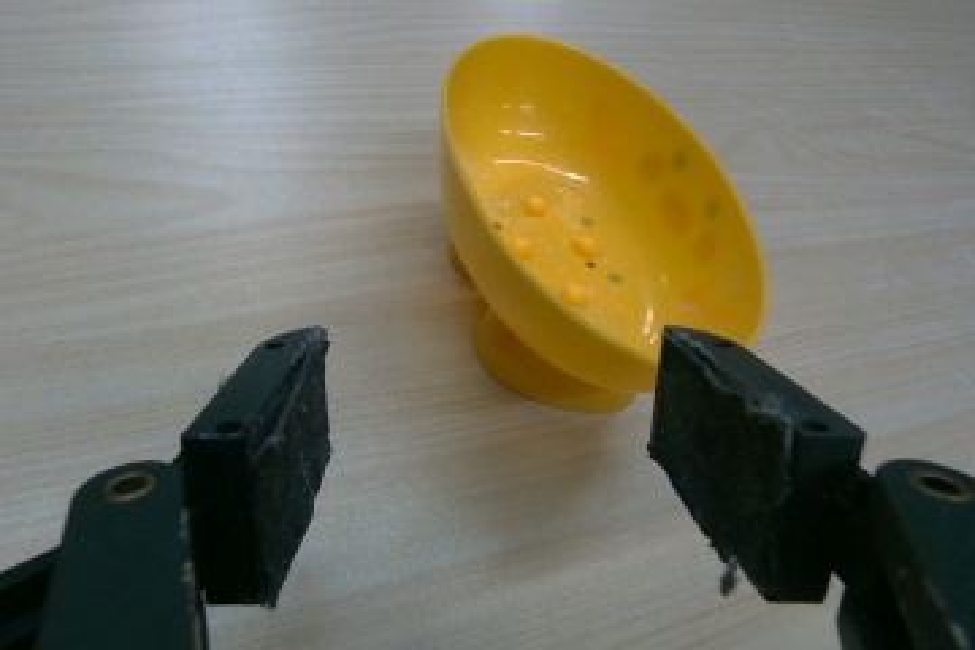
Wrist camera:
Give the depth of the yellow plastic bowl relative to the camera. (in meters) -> 0.187 meters
